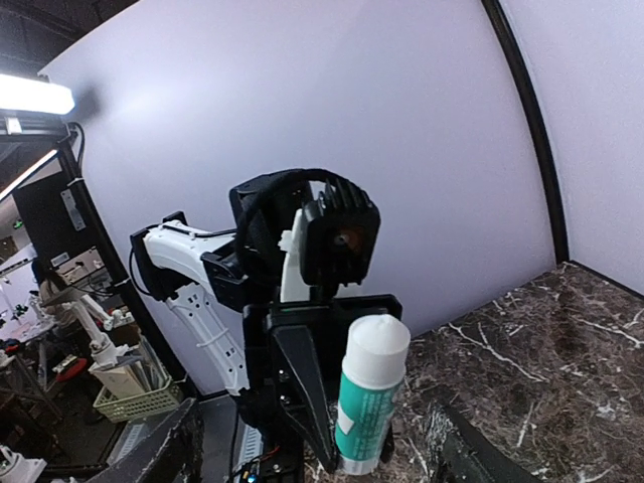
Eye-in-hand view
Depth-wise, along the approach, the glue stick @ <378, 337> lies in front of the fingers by 0.023 m.
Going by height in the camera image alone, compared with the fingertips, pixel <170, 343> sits higher.
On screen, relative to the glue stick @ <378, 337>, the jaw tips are lower.
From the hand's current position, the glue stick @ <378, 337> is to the right.
